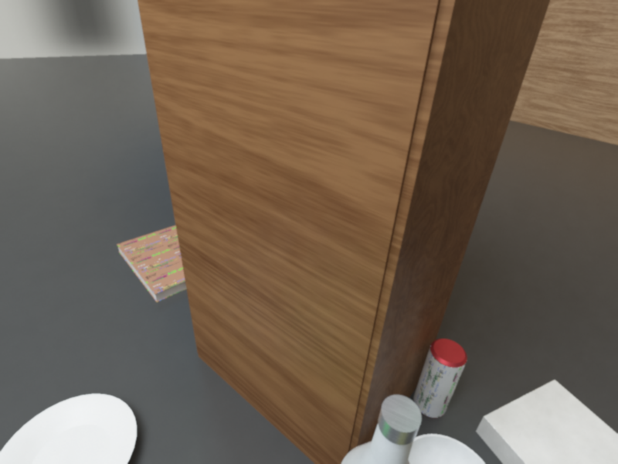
Is the can at (439, 377) less than 0.7 m away from where the picture was taken?
Answer:
Yep.
Estimate depth: point (531, 428).
Answer:
0.538 m.
Could you figure out which of point (231, 370) and the book at (156, 262) is farther away?
Answer:
The book at (156, 262).
